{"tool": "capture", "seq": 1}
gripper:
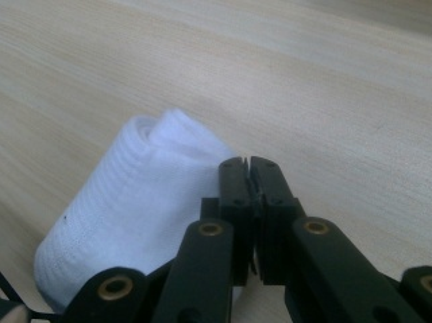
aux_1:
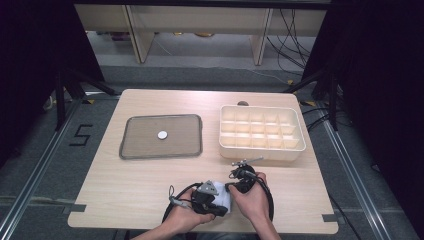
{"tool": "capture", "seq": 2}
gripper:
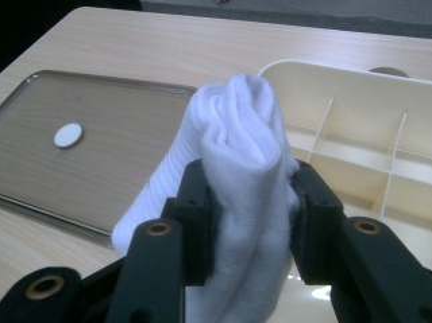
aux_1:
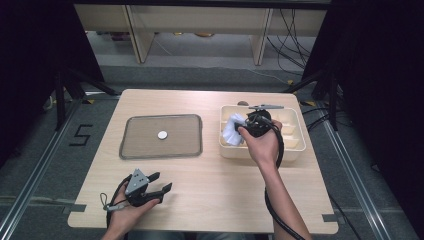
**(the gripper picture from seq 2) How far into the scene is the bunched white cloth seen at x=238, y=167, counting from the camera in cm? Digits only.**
8

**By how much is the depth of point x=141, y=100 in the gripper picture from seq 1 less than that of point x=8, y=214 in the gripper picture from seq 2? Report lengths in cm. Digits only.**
16

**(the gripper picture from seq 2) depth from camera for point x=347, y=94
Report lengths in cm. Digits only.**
24

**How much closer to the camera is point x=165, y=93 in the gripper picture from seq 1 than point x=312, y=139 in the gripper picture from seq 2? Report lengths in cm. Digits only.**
13

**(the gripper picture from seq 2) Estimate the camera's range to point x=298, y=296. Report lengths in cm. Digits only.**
22

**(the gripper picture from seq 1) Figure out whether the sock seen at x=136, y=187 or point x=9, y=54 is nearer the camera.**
sock seen at x=136, y=187

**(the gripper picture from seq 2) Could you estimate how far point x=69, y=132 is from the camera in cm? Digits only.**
36

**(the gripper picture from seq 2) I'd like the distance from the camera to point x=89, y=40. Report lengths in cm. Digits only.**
48

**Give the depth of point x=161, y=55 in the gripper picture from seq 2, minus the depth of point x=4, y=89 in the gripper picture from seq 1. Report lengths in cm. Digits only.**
23

